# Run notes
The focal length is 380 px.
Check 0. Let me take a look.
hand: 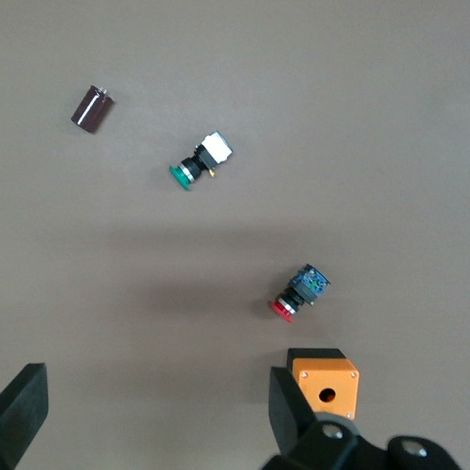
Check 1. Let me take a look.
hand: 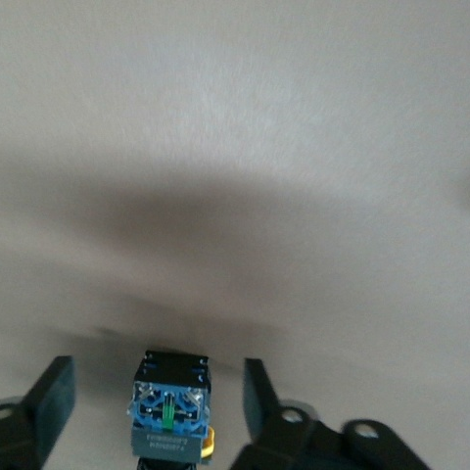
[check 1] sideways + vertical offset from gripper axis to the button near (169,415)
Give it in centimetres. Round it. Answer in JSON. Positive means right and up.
{"right_cm": 0, "up_cm": -2}
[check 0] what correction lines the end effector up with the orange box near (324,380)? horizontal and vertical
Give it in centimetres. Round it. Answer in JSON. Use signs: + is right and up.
{"right_cm": 19, "up_cm": -16}
